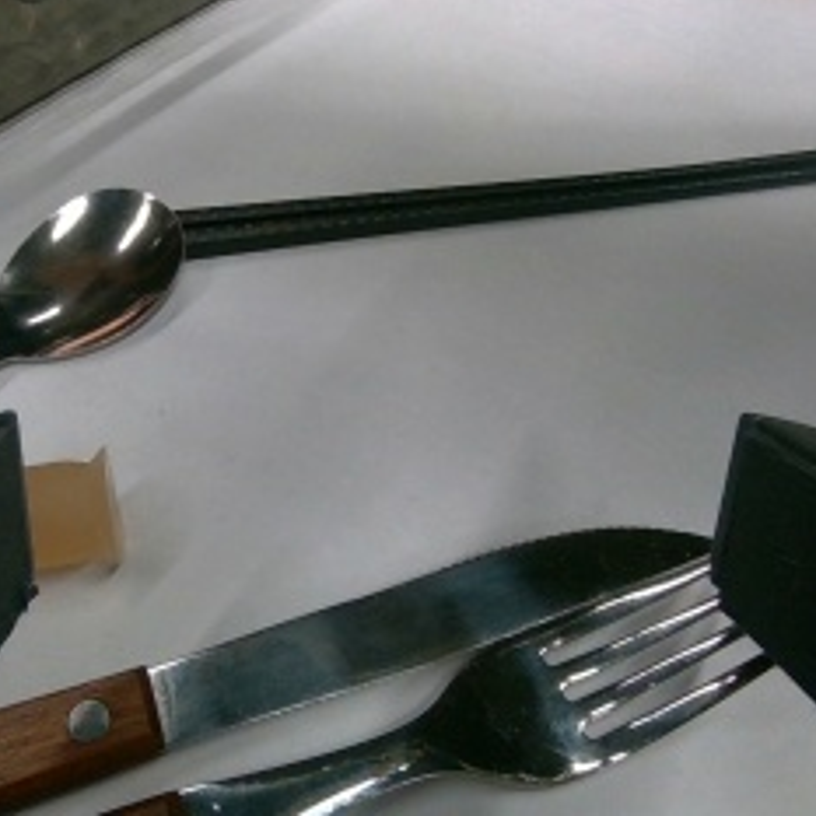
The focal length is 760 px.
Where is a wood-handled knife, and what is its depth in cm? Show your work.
Pixel: (404, 635)
Edges: (287, 623), (312, 700)
Size in the image = √((312 − 287)² + (700 − 623)²) = 81 px
Physical size ≈ 1.3 cm
Depth = focal length × physical size / size in the image = 760 × 1.3 / 81 = 12.2 cm
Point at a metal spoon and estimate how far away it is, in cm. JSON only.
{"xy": [89, 274], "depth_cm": 17.1}
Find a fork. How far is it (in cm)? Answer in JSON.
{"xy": [562, 695], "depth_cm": 12.4}
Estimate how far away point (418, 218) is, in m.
0.204
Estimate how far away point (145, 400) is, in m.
0.162
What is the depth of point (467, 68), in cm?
26.7
